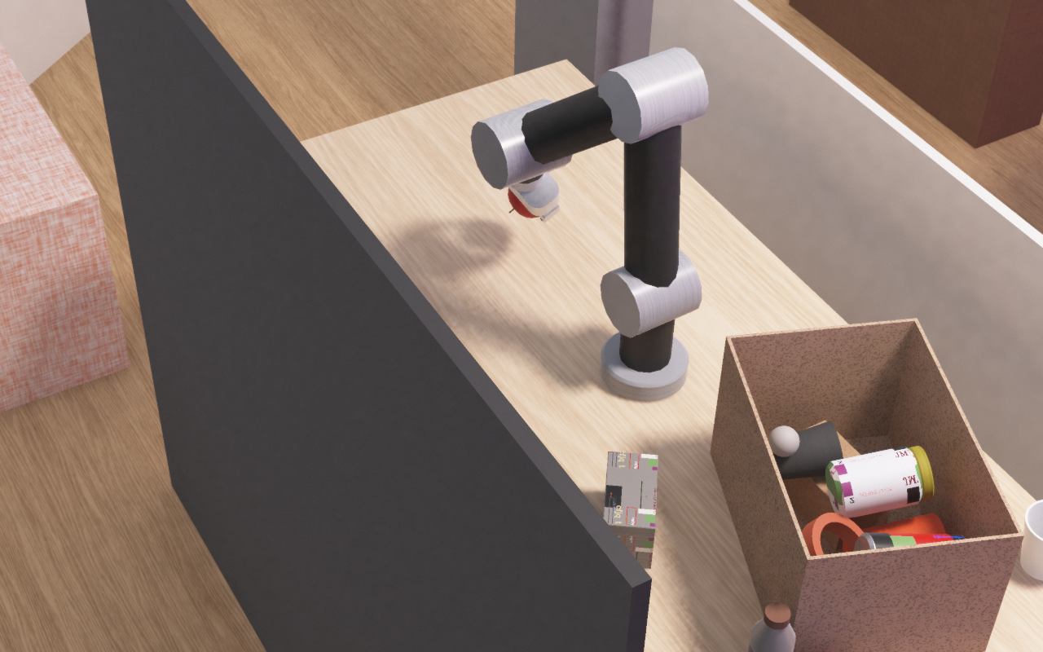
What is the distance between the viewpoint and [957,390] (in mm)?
2681

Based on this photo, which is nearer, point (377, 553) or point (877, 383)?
point (377, 553)

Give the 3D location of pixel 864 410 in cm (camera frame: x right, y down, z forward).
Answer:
(47.5, 11.7, 232.2)

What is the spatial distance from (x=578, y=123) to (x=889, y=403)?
22.97 inches

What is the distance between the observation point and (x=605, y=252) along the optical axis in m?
2.655

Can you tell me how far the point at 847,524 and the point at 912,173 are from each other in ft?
2.381

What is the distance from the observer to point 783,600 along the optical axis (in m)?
2.029

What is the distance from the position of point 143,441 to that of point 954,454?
68.91 inches

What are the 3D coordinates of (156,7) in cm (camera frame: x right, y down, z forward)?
(-46.8, -40.8, 215.5)

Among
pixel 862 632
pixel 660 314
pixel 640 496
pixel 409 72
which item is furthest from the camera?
pixel 409 72

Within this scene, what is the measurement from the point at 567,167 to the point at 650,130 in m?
0.695

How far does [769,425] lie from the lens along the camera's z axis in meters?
2.313

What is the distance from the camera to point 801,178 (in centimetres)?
286.9

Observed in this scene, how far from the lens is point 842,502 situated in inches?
81.99

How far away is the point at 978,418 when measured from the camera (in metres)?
2.656

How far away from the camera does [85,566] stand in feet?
10.065

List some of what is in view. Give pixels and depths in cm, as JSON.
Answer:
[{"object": "box", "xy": [632, 501], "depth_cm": 216.0}, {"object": "jar", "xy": [879, 481], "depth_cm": 208.0}]

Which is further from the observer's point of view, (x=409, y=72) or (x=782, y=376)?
(x=409, y=72)
